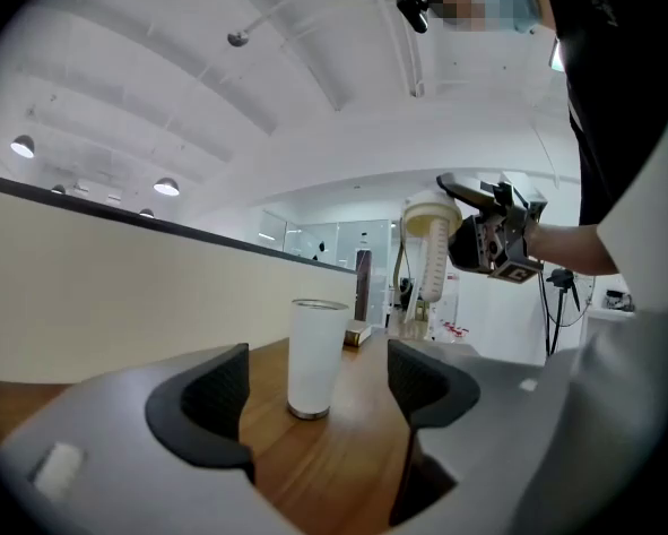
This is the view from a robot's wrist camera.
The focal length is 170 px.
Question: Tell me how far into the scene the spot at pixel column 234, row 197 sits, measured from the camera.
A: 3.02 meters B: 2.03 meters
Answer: A

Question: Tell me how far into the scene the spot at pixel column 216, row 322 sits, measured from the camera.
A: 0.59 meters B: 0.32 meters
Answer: B

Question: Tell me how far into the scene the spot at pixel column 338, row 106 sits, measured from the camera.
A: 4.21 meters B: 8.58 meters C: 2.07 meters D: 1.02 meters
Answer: C

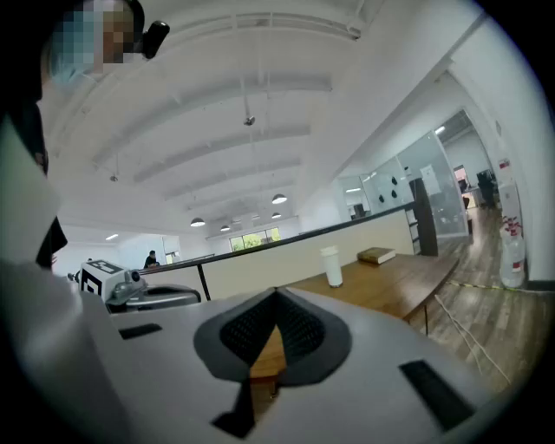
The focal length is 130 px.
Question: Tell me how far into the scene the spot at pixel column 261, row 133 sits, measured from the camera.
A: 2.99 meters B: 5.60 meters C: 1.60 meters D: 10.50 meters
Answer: A

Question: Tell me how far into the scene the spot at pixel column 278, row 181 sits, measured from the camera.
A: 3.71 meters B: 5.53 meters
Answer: B

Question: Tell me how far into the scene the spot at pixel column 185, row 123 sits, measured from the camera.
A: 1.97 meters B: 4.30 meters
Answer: A

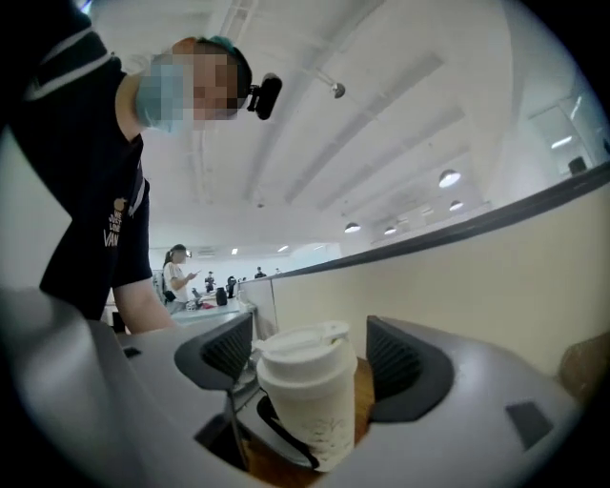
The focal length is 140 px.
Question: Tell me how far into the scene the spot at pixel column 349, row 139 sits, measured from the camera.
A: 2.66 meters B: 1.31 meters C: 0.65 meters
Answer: A

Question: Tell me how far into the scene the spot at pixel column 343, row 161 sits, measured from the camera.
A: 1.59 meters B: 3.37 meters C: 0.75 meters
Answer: B

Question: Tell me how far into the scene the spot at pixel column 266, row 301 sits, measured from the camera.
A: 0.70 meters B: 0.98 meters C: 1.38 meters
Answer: B

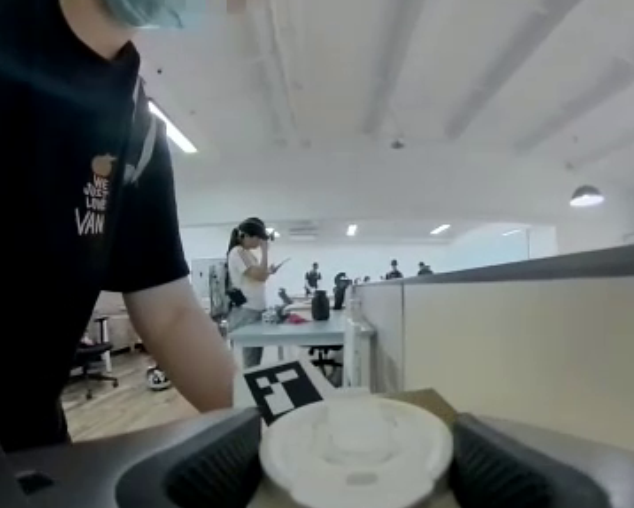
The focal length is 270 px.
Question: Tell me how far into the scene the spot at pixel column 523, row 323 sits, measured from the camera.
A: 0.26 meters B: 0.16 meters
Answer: A

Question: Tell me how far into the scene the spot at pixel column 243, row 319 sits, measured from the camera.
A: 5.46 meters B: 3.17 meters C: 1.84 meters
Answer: C

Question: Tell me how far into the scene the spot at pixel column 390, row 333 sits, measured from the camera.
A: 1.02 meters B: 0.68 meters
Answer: A

